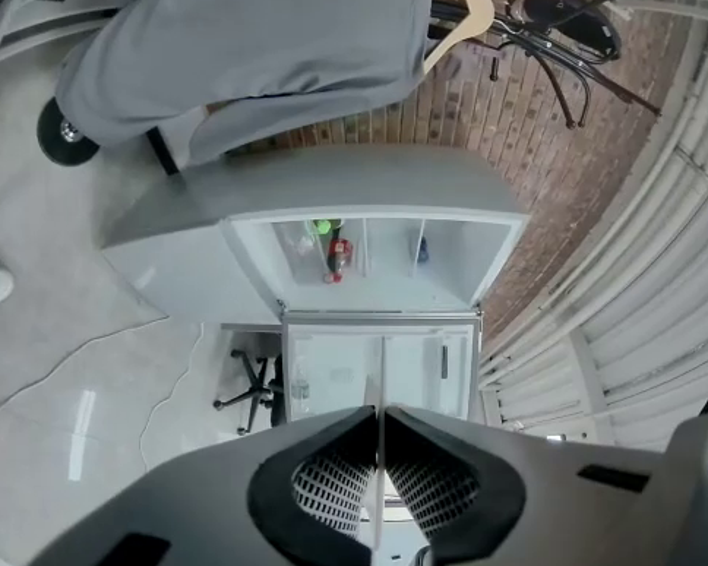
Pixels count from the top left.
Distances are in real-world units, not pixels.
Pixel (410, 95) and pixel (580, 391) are 2.236 m apart.
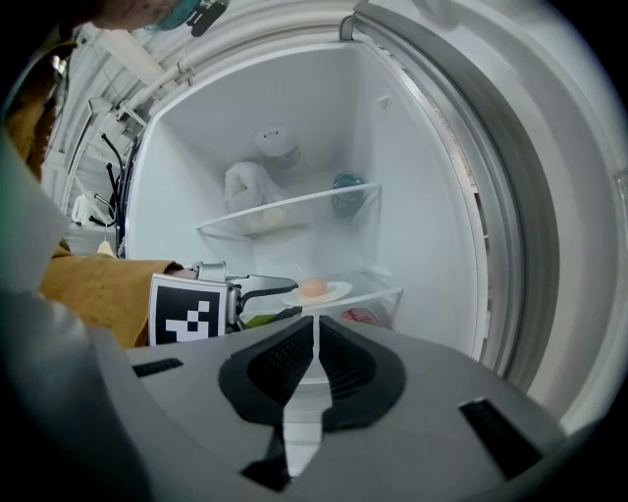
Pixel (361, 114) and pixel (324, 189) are 0.315 m apart.
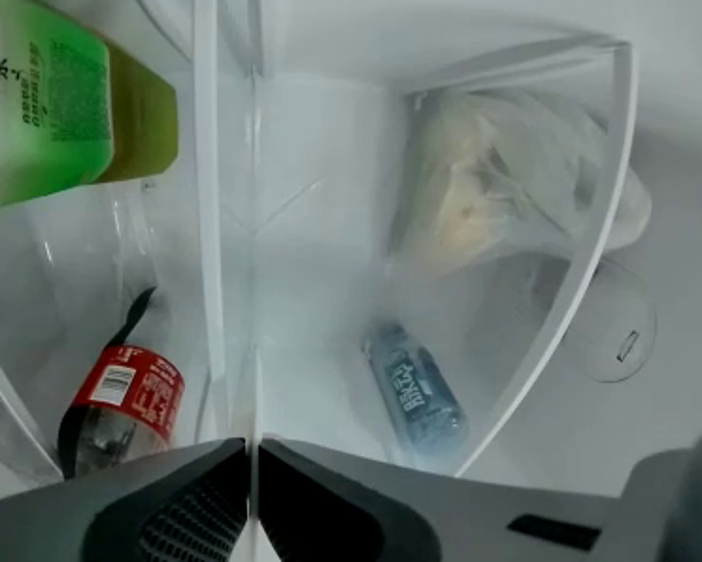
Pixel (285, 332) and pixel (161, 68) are 0.407 m apart.
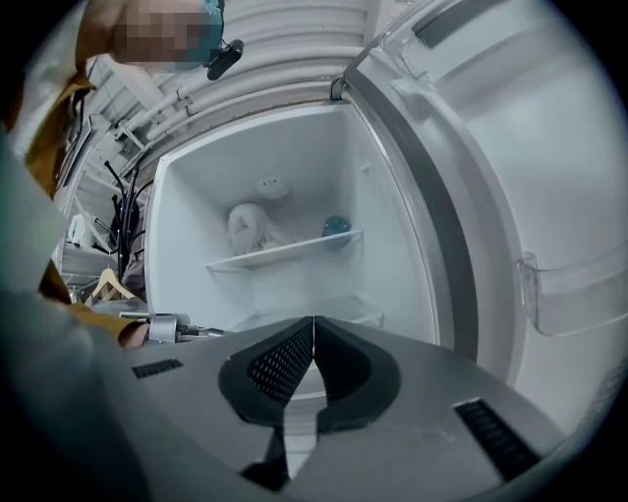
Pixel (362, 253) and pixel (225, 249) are 0.420 m apart.
